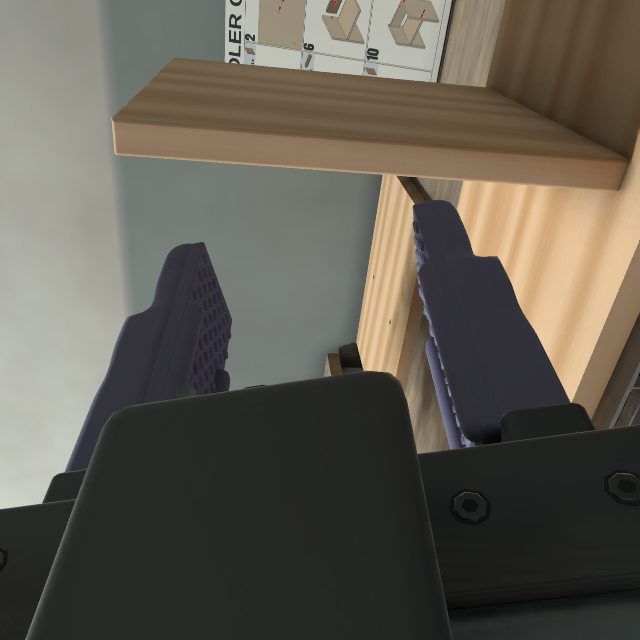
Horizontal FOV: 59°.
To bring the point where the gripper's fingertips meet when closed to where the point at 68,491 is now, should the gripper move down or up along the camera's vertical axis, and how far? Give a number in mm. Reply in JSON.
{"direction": "down", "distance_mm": 42}

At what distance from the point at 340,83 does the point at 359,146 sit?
0.173m

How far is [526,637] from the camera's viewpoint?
5.5 cm

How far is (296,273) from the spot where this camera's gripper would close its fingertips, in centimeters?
89.4

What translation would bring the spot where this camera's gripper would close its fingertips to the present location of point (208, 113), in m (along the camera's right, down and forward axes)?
(-0.058, -0.094, 0.143)

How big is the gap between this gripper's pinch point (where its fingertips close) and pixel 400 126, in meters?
0.194

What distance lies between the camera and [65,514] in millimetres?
77

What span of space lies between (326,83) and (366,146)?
0.547 feet

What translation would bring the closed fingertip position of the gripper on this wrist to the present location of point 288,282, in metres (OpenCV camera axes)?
(-0.057, -0.055, 0.899)

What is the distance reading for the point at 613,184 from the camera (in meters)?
0.311

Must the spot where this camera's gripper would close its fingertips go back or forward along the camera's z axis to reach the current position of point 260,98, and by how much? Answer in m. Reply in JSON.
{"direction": "forward", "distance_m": 0.193}

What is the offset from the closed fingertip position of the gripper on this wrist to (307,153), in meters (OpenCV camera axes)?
(-0.005, -0.069, 0.130)

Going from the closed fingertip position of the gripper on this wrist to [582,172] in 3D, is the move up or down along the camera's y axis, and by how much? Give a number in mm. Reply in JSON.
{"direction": "up", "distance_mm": 64}

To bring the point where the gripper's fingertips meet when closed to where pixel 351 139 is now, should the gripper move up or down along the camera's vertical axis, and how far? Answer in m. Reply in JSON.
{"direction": "up", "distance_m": 0.076}

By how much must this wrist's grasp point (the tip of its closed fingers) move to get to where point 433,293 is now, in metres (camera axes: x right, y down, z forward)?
(0.024, 0.010, -0.041)

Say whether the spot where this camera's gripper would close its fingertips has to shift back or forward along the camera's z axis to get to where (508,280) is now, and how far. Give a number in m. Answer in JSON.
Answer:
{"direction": "back", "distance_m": 0.044}

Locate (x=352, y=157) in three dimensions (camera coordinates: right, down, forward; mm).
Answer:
(17, -83, 291)

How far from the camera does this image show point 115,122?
0.272 meters

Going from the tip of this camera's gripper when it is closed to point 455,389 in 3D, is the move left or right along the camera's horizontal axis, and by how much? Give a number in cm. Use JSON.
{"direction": "right", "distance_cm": 2.4}

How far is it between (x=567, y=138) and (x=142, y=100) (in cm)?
24.7
